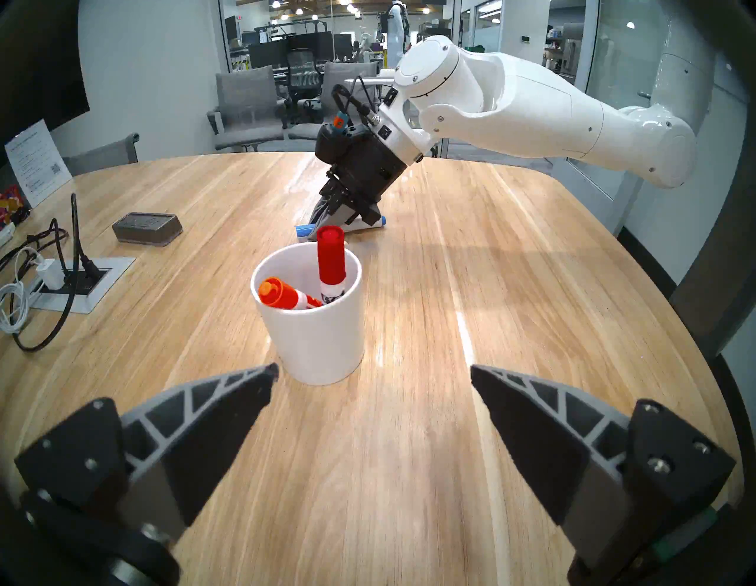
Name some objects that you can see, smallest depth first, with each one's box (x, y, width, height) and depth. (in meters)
red marker: [317, 226, 29, 78], 0.169 m
orange marker: [258, 277, 64, 33], 0.188 m
white cup: [250, 242, 114, 143], 0.212 m
black cable: [331, 84, 41, 33], 0.291 m
gray office chair: [289, 62, 89, 78], 1.915 m
gray office chair: [207, 66, 78, 86], 1.997 m
black monitor: [286, 32, 32, 27], 3.262 m
black monitor: [316, 31, 18, 30], 3.327 m
black monitor: [248, 40, 38, 28], 3.380 m
black monitor: [333, 33, 20, 28], 3.614 m
black monitor: [242, 32, 18, 13], 3.723 m

